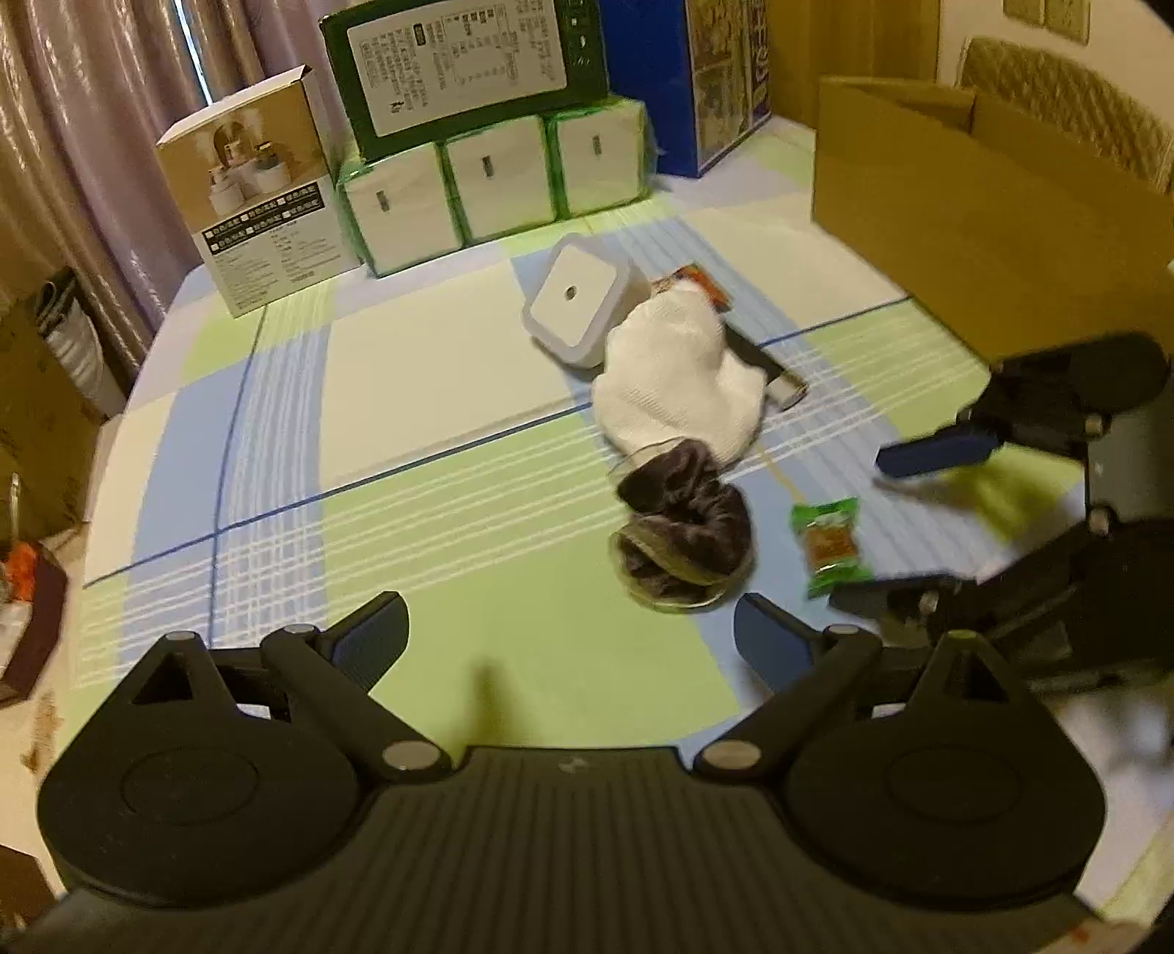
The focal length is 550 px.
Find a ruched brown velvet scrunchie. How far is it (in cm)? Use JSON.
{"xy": [687, 544], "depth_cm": 18.6}
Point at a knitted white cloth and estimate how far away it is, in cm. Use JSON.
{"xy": [670, 379], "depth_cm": 24.2}
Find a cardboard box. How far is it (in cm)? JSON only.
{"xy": [947, 223], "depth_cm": 25.4}
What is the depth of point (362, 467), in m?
0.281
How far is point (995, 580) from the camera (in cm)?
12.6
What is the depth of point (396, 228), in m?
0.390
